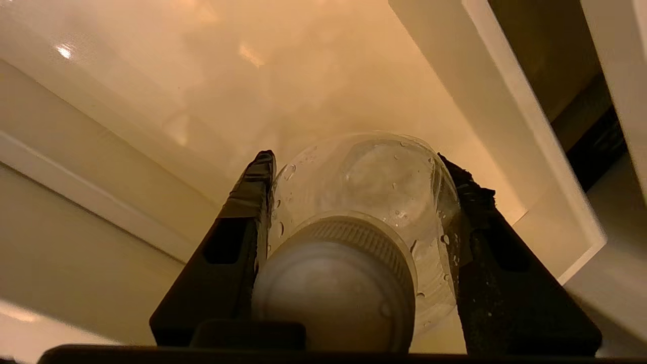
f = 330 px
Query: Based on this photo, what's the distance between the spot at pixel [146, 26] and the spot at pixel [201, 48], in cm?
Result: About 3.0 centimeters.
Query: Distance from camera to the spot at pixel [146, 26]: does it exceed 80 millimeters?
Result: yes
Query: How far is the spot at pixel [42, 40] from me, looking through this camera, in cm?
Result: Around 17.1 centimeters.
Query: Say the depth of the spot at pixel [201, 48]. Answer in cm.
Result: Its depth is about 19.1 centimeters.
